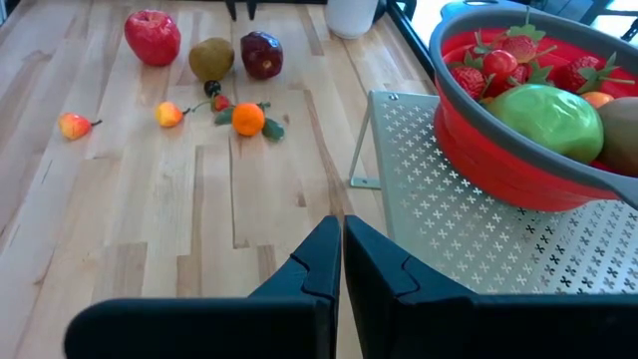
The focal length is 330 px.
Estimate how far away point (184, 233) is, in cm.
35.0
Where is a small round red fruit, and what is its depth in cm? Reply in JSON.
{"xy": [499, 61], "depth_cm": 25.2}
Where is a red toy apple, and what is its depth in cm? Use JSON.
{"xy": [152, 31], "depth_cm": 47.5}
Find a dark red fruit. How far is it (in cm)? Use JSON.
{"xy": [262, 51], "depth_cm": 48.6}
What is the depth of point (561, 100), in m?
0.212
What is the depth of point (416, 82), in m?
0.574
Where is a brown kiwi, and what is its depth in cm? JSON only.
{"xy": [619, 113], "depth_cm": 21.9}
